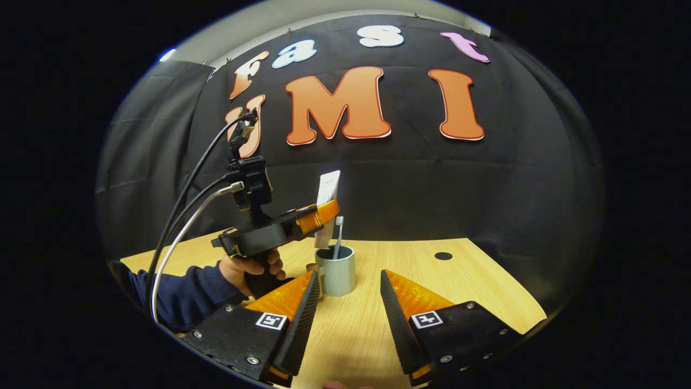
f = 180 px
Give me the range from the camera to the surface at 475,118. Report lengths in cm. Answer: Close to 35.9cm.
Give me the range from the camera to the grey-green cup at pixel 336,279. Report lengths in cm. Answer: Close to 26.9cm.
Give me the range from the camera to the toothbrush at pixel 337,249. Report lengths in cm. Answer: Close to 31.1cm.
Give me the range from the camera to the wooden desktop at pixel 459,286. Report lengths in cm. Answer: Close to 24.2cm.
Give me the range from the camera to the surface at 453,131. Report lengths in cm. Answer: Close to 39.7cm.
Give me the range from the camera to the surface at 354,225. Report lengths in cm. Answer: Close to 56.5cm.
